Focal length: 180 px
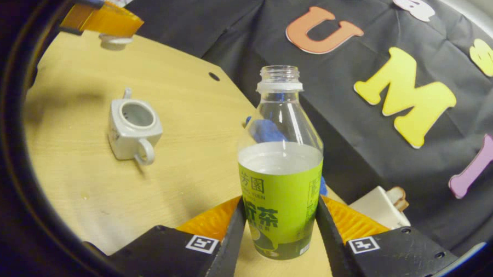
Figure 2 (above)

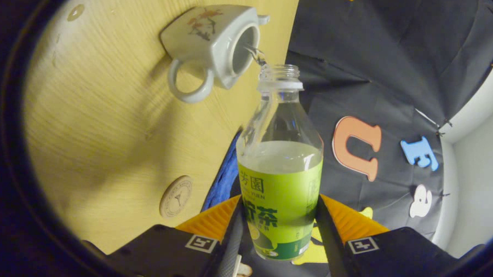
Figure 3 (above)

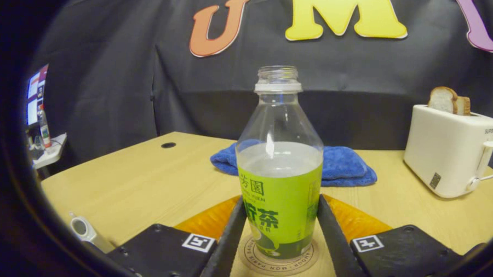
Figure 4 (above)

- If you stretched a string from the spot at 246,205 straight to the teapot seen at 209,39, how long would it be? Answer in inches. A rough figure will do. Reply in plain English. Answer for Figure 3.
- The direct distance between the spot at 246,205 and the teapot seen at 209,39 works out to 5in.
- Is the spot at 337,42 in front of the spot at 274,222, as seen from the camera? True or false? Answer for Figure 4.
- false
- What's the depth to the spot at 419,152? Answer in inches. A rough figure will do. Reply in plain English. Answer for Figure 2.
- From the lens, the spot at 419,152 is about 15in away.
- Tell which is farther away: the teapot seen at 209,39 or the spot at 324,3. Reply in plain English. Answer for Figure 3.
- Of the teapot seen at 209,39 and the spot at 324,3, the more remote from the camera is the spot at 324,3.
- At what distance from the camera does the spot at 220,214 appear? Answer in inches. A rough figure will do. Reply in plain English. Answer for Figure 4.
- From the lens, the spot at 220,214 is about 5in away.
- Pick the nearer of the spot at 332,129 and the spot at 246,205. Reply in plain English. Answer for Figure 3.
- For the spot at 332,129 versus the spot at 246,205, closer to the camera is the spot at 246,205.
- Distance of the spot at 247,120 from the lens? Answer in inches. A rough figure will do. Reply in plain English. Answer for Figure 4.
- The spot at 247,120 appears at a camera distance of 22in.
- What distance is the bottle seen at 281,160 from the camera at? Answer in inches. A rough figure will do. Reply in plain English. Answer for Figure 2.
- The bottle seen at 281,160 lies at roughly 4in from the camera.
